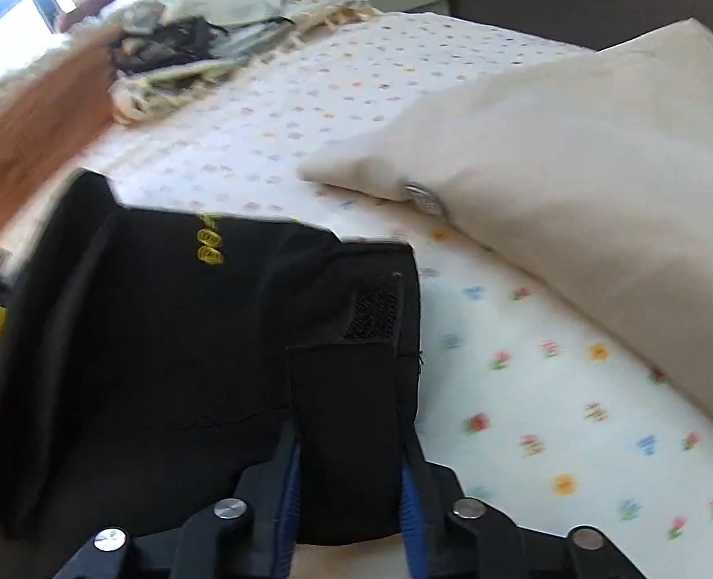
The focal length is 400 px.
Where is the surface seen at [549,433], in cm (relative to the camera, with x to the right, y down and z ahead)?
(6.0, 4.3, 10.9)

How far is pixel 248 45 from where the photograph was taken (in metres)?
0.442

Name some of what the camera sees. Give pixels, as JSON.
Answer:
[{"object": "cream pillow", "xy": [614, 184]}, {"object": "jacket", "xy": [170, 334]}]

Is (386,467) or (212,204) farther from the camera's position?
(212,204)

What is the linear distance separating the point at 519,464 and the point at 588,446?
24mm

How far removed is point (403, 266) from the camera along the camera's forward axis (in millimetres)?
152

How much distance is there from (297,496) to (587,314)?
0.382 feet

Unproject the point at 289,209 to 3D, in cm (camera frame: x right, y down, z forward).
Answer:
(-3.7, -4.5, 22.1)

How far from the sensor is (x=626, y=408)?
0.106 m

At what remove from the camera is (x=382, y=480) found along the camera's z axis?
0.094 m

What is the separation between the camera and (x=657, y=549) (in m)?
0.075

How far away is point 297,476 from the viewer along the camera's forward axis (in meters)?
0.087

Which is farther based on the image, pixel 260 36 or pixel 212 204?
pixel 260 36

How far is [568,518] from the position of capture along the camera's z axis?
91 millimetres

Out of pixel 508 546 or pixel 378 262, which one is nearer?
pixel 508 546

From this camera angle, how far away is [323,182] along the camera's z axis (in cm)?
22.6

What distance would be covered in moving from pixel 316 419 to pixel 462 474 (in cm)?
4.9

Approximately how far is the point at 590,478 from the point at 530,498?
20 millimetres
